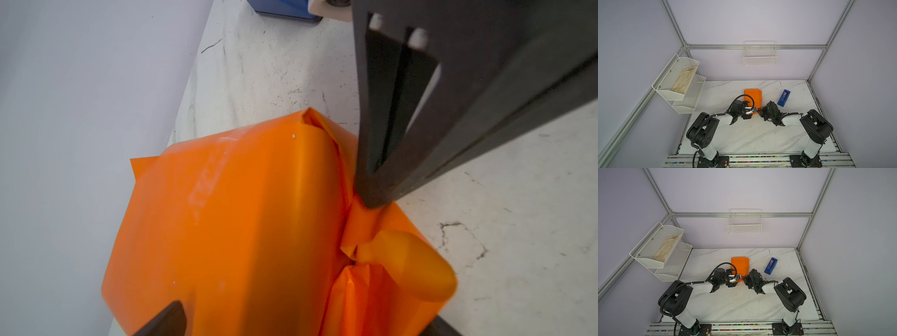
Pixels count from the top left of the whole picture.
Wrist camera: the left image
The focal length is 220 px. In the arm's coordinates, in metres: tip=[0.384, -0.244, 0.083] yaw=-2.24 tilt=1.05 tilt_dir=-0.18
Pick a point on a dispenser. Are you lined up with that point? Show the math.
Dispenser: at (282, 7)
Where the gripper would land, going straight down: (296, 317)
Offset right in the picture ≈ -0.048 m
Offset up in the picture ≈ 0.301 m
Picture right, in the arm's axes = (cos(yaw), sin(yaw)) = (cos(-2.24), sin(-2.24)) = (-0.620, -0.784)
Picture up, in the arm's axes = (-sin(yaw), cos(yaw)) = (0.784, -0.620)
Move = offset right × picture right + offset up × picture up = -0.048 × (-0.620, -0.784) + 0.301 × (0.784, -0.620) = (0.266, -0.149) m
Target = tip + move = (0.384, -0.244) + (0.266, -0.149) = (0.650, -0.393) m
Length of the move = √(0.266² + (-0.149)²) = 0.305 m
Lined up (within 0.02 m)? 0.305 ≥ 0.02, so no
